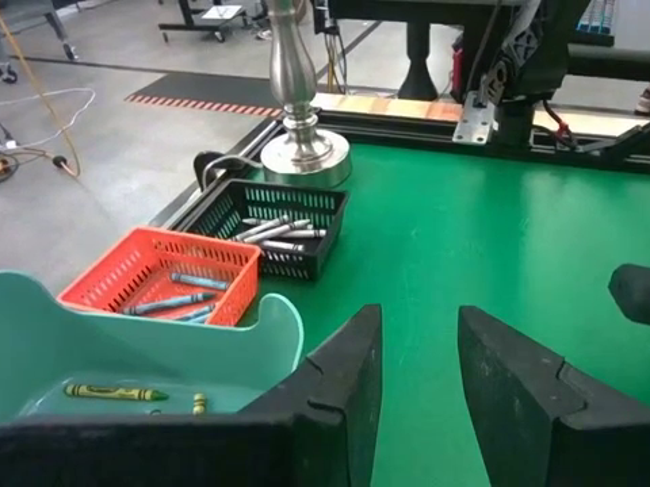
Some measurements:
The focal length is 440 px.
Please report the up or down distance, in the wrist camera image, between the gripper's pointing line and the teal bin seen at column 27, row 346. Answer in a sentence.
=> Viewed through the wrist-mounted camera, the teal bin seen at column 27, row 346 is displaced vertically from the gripper's boresight by 14 cm down.
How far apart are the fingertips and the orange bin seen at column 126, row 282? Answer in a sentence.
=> The distance from the fingertips to the orange bin seen at column 126, row 282 is 44 cm.
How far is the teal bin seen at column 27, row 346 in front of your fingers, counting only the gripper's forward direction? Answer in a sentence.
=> The fingertips would draw level with the teal bin seen at column 27, row 346 after a forward move of 21 cm.
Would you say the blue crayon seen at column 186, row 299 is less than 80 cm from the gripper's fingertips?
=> yep
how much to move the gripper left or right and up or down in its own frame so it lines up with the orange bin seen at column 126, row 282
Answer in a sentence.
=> The alignment correction needed for the orange bin seen at column 126, row 282 in the gripper's own frame is 27 cm left and 13 cm down.
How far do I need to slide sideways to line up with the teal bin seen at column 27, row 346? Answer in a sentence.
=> Seen from the wrist camera, the teal bin seen at column 27, row 346 is offset from the fingertips by 30 cm left.
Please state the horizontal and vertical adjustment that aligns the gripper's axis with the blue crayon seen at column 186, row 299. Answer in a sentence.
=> To line the gripper up with the blue crayon seen at column 186, row 299 in its own frame, it should move 21 cm left and 15 cm down.
